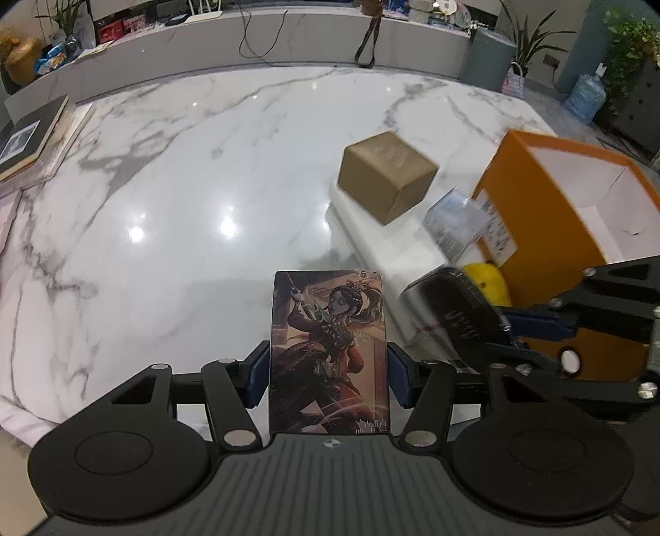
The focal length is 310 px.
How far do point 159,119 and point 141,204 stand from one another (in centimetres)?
19.2

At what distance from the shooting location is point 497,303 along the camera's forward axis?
0.231 m

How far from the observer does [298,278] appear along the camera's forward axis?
15.5cm

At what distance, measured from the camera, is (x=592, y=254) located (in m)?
0.151

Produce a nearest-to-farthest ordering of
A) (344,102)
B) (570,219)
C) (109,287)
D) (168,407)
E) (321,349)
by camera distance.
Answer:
(168,407) → (321,349) → (570,219) → (109,287) → (344,102)

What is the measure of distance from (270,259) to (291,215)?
0.053 meters

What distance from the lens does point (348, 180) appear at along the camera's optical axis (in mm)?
245

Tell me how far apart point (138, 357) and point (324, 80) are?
1.598ft

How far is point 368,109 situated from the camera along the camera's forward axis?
404mm

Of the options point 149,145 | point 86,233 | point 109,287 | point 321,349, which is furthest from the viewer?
point 149,145

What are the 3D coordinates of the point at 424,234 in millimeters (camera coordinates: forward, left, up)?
(250, -78, 34)

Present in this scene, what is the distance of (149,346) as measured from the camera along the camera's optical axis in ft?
0.689

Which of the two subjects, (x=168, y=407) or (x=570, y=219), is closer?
(x=168, y=407)

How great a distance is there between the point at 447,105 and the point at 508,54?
134.2 centimetres

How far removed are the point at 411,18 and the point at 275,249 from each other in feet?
6.005

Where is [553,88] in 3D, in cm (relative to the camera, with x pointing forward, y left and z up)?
(168.0, -182.7, 152.9)

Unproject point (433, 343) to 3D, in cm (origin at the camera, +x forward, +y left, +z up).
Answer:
(18.5, -6.5, -4.4)

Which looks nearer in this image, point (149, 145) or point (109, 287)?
point (109, 287)

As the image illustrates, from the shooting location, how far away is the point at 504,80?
4.344 ft

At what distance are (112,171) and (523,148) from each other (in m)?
0.454

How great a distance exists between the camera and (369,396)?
129 mm

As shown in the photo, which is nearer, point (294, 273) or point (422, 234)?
point (294, 273)

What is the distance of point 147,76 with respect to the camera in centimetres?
126.6
